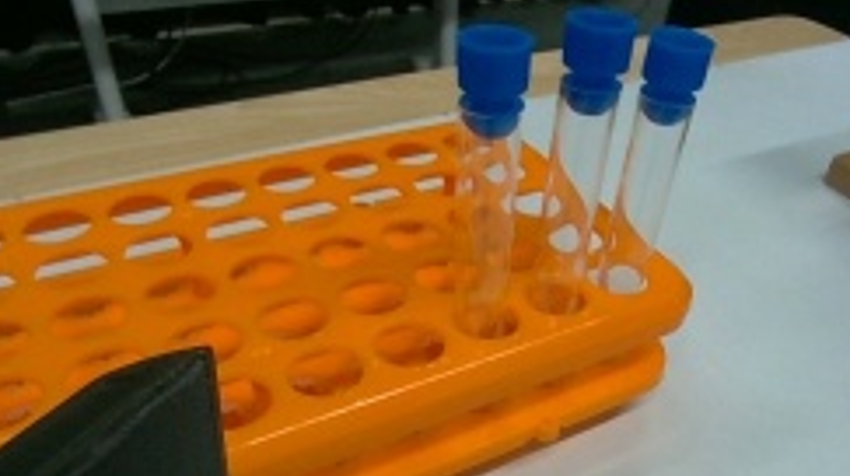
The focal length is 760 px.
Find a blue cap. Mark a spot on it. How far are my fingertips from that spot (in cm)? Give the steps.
Where the fingertips would meet: pixel (582, 401), depth ≈ 11.4 cm
Blue cap: pixel (494, 43), depth ≈ 15.5 cm
Ahead = object depth − fingertip depth = 15.5 − 11.4 = 4.1 cm
Right of the fingertips ≈ -1.4 cm
Down from the fingertips ≈ -7.0 cm
Straight-line distance = √(ahead² + right² + down²) = √(4.1² + (-1.4)² + (-7.0)²) = 8.2 cm
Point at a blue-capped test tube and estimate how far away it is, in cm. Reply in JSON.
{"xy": [680, 50], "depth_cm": 17.7}
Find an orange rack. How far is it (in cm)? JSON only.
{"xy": [267, 257], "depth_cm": 21.7}
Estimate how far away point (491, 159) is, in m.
0.170
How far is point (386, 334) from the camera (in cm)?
19.7
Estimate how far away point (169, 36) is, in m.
1.885
